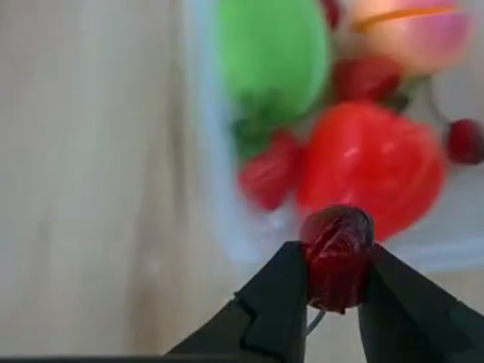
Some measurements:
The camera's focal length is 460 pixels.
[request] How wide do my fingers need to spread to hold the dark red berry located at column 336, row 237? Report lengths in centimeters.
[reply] Looks like 1.4 centimetres.
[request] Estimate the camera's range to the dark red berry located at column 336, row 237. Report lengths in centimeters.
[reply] Roughly 9.5 centimetres from the viewpoint.
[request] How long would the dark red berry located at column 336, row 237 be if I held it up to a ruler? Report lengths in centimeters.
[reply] I'd put the dark red berry located at column 336, row 237 at 2.2 centimetres.
